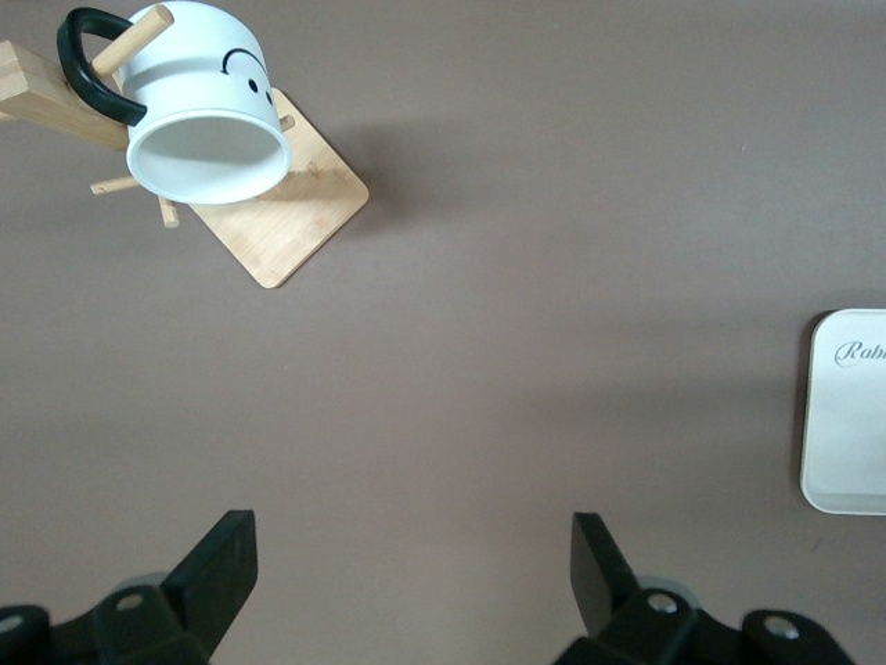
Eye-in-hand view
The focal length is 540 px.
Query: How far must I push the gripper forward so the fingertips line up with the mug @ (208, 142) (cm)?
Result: 20.3
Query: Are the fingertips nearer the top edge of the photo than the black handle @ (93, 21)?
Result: no
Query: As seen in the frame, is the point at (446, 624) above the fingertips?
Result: no
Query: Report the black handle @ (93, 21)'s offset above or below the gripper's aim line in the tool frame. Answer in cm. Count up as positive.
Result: 22.6
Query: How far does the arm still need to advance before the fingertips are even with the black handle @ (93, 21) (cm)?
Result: 15.1
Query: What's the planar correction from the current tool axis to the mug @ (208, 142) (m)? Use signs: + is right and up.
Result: (-0.148, 0.175)
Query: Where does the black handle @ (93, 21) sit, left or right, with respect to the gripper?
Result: left
